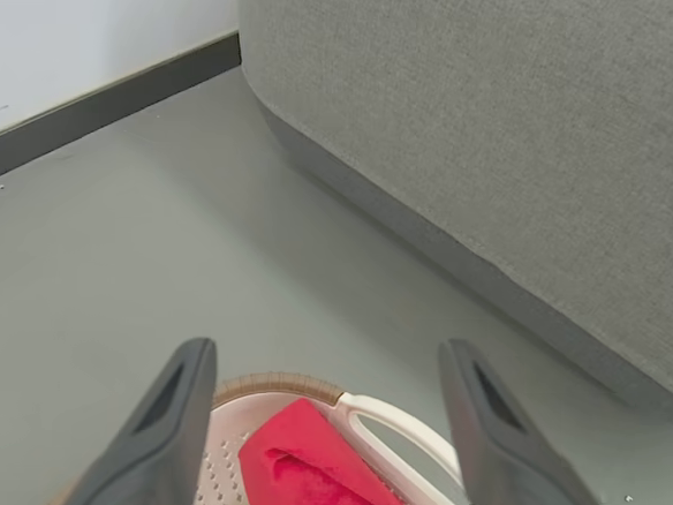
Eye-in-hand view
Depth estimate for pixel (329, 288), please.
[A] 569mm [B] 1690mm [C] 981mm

A

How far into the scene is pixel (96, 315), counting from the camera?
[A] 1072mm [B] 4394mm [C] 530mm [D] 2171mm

C

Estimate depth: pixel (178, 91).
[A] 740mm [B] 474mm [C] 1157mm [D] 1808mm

A

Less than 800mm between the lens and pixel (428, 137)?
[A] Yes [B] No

A

